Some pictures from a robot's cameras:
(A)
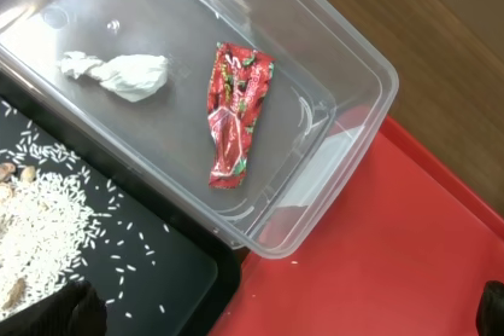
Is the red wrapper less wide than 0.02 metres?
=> nope
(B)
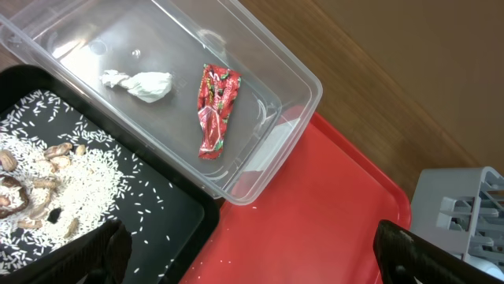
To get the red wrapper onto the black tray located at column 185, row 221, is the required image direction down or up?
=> down
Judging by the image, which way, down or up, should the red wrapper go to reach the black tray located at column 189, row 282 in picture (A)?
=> down
